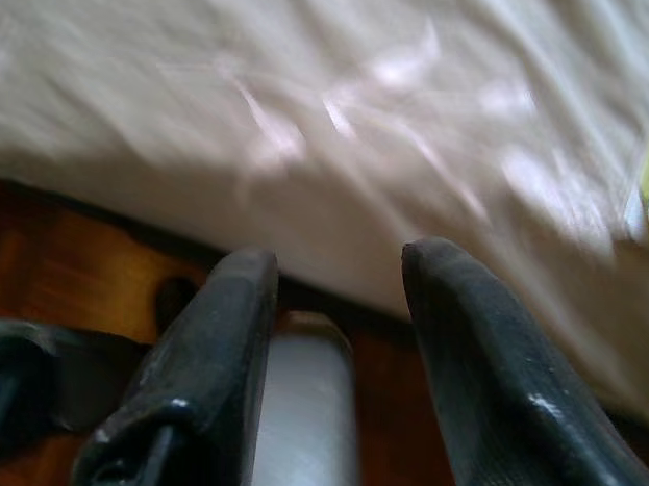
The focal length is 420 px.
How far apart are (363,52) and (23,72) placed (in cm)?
20.3

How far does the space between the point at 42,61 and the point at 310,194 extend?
0.590 ft

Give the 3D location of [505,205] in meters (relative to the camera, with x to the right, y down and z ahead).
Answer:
(0.096, -0.020, 0.222)

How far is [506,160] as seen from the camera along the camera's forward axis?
0.222 m

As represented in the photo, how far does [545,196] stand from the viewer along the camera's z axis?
8.65 inches

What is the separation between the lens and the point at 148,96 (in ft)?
0.786

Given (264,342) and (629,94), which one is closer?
(264,342)

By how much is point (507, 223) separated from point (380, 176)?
7.2cm

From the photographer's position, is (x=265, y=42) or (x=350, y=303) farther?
(x=350, y=303)

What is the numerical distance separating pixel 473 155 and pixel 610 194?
73mm

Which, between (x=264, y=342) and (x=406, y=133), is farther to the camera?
(x=406, y=133)

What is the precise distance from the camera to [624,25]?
223 mm

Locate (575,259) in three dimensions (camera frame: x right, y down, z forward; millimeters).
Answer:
(134, 9, 224)

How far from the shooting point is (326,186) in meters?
0.232

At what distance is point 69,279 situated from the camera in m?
0.809

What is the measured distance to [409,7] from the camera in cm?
23.1

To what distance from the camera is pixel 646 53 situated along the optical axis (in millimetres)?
221
